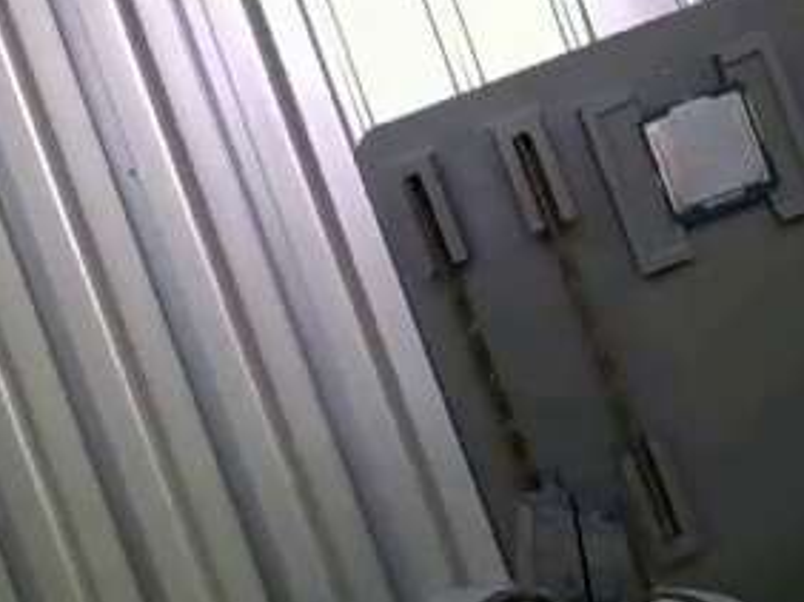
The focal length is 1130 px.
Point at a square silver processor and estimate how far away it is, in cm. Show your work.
Location: (702, 141)
Endpoints: (690, 100), (724, 203)
Size in the image = √((724 - 690)² + (203 - 100)²) = 108 px
Real size ≈ 3.4 cm
Depth = focal length · real size / size in the image = 1130 · 3.4 / 108 = 35.6 cm
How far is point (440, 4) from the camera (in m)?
0.373
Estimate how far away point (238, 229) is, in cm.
37.3
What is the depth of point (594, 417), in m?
0.366
